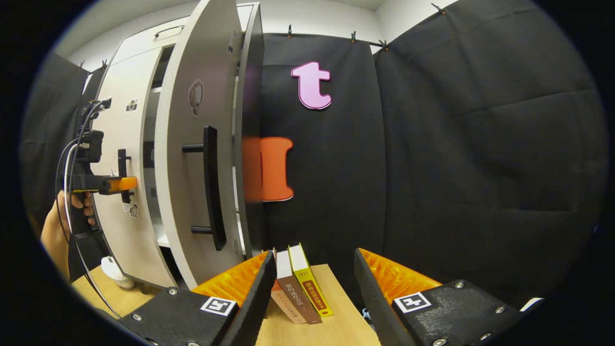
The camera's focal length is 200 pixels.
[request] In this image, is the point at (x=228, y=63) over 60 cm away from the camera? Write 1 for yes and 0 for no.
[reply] 0
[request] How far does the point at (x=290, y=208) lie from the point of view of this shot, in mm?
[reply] 910 mm
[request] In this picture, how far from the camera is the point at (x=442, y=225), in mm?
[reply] 662 mm
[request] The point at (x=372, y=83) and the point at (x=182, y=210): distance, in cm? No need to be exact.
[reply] 115 cm
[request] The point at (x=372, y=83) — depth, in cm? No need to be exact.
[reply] 99 cm
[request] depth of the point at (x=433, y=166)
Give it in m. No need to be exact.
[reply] 0.73 m
